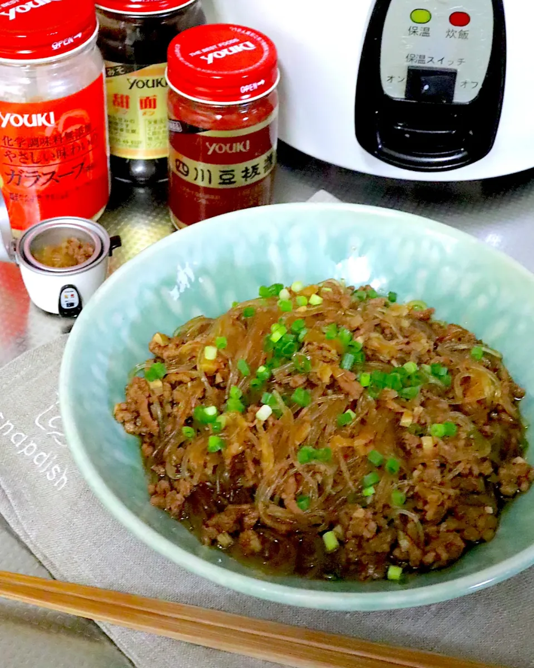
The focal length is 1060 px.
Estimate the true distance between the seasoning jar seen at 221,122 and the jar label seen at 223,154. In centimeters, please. 1.9 cm
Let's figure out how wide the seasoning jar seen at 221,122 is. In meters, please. 0.056 m
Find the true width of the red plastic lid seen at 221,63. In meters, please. 0.054 m
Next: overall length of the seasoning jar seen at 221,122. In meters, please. 0.098 m
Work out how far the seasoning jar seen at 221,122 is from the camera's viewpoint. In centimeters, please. 53.9 cm
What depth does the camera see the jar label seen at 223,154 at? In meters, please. 0.551 m
